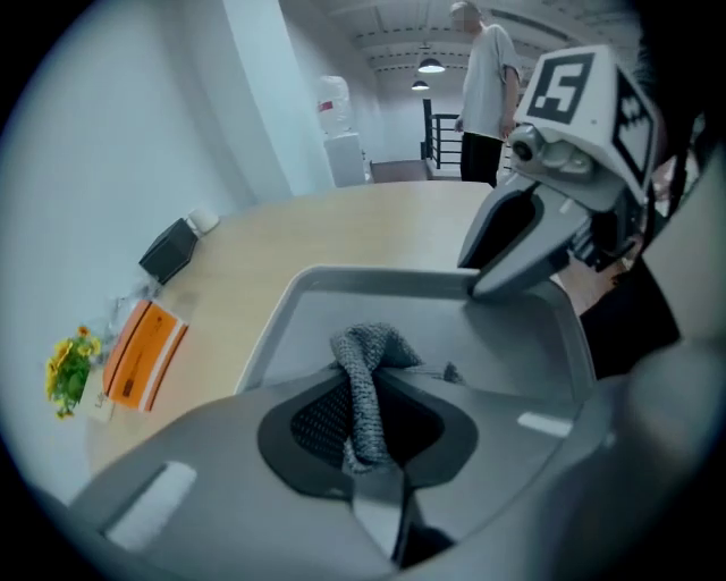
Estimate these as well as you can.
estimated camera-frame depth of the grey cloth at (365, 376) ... 0.094 meters
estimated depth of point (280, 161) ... 0.664 meters
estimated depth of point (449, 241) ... 0.210 meters
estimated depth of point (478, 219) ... 0.139 meters
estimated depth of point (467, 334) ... 0.118 meters
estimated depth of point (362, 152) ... 1.205 meters
